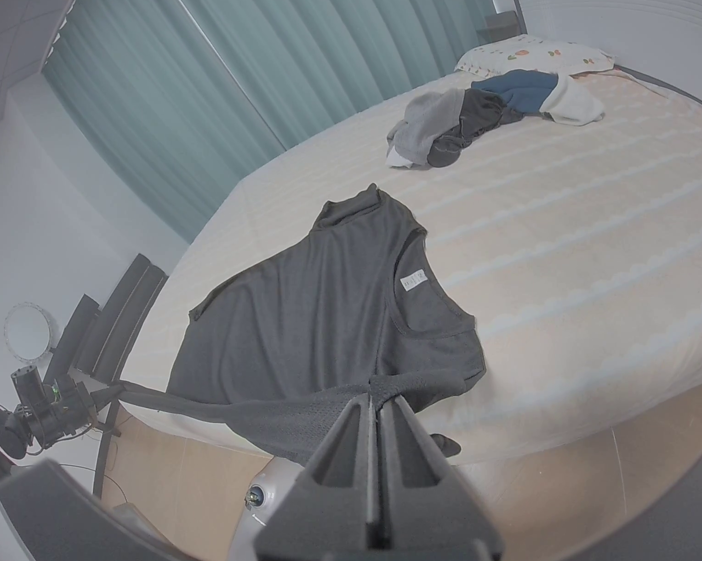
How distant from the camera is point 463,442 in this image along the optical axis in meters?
0.18

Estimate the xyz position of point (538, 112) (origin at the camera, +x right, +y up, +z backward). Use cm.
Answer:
(43.8, 40.0, -38.5)

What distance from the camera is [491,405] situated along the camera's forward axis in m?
0.17

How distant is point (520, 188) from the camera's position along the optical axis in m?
0.29

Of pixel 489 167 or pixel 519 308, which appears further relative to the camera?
pixel 489 167

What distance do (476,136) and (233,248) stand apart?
0.74 metres

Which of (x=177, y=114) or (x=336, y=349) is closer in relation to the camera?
(x=336, y=349)

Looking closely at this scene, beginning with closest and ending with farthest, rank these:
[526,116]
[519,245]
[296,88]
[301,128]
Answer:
[519,245] → [526,116] → [296,88] → [301,128]

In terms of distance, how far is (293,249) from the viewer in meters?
0.49

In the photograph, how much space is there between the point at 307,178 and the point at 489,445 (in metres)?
0.82

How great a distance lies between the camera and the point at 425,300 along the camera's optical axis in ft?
0.89

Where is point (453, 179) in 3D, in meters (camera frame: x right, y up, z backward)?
(0.184, 0.184, -0.385)

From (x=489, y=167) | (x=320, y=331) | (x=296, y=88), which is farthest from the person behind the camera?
(x=296, y=88)

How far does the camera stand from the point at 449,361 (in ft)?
0.70

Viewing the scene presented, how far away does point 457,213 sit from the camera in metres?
0.33

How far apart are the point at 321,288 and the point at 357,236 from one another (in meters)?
0.11

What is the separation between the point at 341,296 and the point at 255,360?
0.548 feet

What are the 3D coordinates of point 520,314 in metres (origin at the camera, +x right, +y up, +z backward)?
(0.170, -0.036, -0.204)

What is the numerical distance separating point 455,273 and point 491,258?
0.05 metres

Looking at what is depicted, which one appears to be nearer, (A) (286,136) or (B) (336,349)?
(B) (336,349)

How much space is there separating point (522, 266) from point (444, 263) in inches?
3.83

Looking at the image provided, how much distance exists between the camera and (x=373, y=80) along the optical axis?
3.966ft

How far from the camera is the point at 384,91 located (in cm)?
125.8
